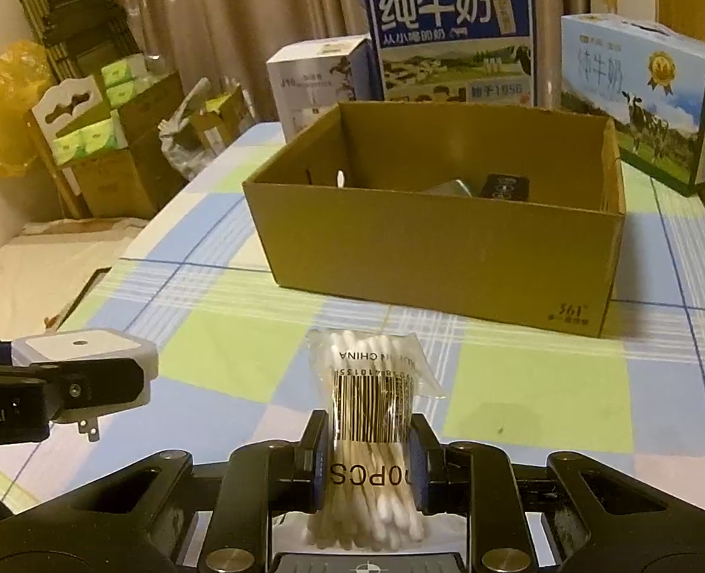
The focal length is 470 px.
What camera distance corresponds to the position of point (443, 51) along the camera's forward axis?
55.1cm

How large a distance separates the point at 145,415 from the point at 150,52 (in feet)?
6.40

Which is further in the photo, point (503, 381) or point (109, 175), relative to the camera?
point (109, 175)

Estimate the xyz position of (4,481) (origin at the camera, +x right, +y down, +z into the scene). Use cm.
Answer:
(-34.5, 18.4, 34.0)

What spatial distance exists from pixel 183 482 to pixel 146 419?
1.164 feet

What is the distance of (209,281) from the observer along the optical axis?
21.21 inches

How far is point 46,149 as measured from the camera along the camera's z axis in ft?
4.21

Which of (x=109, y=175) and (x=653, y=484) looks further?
(x=109, y=175)

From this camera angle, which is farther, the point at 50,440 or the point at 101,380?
the point at 50,440

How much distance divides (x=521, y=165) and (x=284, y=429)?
1.277 feet

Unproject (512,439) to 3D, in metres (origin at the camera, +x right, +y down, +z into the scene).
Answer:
(0.116, 0.110, 0.316)

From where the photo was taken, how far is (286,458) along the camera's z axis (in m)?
0.09

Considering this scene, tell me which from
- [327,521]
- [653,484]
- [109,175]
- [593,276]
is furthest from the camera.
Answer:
[109,175]

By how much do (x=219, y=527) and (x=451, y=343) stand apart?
1.168ft

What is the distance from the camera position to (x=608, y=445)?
293 mm

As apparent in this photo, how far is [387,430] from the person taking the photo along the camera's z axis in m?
0.12

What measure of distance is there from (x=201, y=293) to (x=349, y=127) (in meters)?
0.27

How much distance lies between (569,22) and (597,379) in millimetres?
552

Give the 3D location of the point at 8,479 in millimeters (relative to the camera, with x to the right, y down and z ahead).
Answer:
(-340, 182, 341)

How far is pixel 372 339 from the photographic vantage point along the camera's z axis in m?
0.15

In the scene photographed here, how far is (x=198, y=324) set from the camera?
1.572ft

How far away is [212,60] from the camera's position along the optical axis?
1.73 m

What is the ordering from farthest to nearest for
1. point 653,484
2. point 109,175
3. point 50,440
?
point 109,175 > point 50,440 > point 653,484
